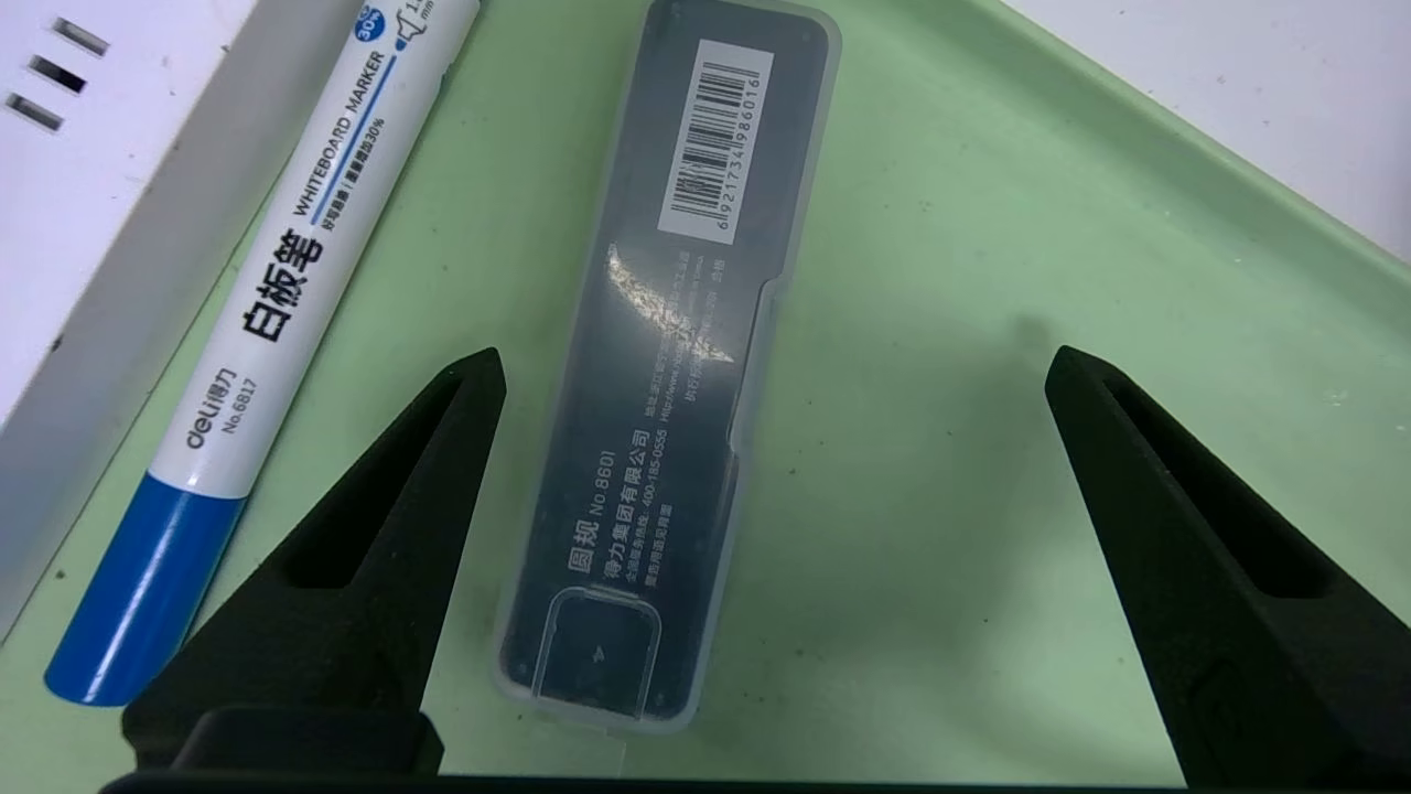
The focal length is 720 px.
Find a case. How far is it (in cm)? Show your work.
Position in the image: (661, 375)
Edges: (570, 336), (761, 379)
Size in pixels = sqrt((761 - 570)**2 + (379 - 336)**2) = 196 px
True size ~ 3.4 cm
Depth = focal length * true size / size in pixels = 720 * 3.4 / 196 = 12.5 cm
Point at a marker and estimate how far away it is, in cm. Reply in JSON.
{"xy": [265, 331], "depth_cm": 12.1}
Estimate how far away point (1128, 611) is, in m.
0.100
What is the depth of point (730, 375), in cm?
12.4
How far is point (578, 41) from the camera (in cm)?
14.1
